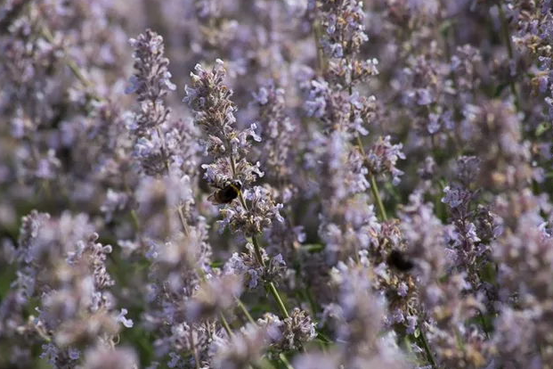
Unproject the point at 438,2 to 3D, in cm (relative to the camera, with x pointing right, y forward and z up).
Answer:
(88, 446, 99)

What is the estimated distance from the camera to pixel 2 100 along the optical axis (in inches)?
180

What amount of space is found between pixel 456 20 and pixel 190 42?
5.71 ft

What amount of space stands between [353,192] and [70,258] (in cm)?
106

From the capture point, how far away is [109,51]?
4.76m

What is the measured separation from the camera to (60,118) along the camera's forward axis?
529cm

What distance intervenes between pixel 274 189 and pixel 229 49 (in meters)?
1.53

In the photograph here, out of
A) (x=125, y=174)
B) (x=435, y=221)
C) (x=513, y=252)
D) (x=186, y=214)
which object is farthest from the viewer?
(x=125, y=174)

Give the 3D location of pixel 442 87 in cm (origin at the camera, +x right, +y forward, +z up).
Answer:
(79, 389, 46)

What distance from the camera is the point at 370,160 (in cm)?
340

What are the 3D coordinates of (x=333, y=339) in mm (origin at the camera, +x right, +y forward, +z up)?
(269, 3821, -732)

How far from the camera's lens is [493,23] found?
462 cm

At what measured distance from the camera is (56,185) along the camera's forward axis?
460 centimetres

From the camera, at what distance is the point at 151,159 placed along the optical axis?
3.12 m

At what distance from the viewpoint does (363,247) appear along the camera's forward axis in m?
2.90

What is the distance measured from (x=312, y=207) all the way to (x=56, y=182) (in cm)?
155

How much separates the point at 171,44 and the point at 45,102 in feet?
5.64

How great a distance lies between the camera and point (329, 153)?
2572mm

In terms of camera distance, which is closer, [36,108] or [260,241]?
[260,241]

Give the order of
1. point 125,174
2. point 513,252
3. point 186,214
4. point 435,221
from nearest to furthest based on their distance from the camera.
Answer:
1. point 513,252
2. point 435,221
3. point 186,214
4. point 125,174

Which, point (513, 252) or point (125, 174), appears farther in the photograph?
point (125, 174)

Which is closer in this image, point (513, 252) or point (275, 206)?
point (513, 252)

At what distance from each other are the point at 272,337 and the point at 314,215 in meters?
1.25
